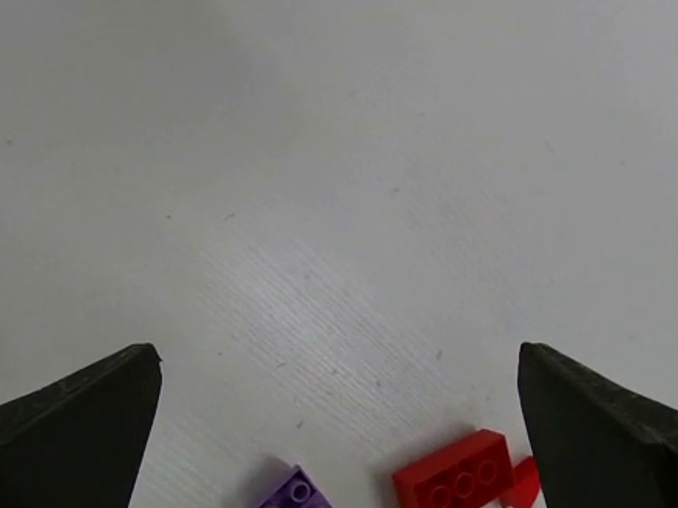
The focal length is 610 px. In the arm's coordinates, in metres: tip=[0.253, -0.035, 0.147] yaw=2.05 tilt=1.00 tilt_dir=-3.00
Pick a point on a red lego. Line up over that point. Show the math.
Red lego: at (457, 479)
Spot straight below the gripper: (201, 335)
Offset right in the image ≈ 0.128 m
Offset up in the image ≈ -0.078 m
Image right, in the arm's axes = (cos(yaw), sin(yaw)) = (cos(2.05), sin(2.05)) = (-0.461, 0.887)
Image up, in the arm's axes = (-sin(yaw), cos(yaw)) = (-0.887, -0.461)
Move = offset right × image right + offset up × image up = 0.128 × (-0.461, 0.887) + (-0.078) × (-0.887, -0.461) = (0.010, 0.149) m
New position = tip + move = (0.253, -0.035) + (0.010, 0.149) = (0.263, 0.114) m
Length of the move = √(0.010² + 0.149²) = 0.149 m
Lined up before the move (within 0.02 m)? 0.149 ≥ 0.02, so no
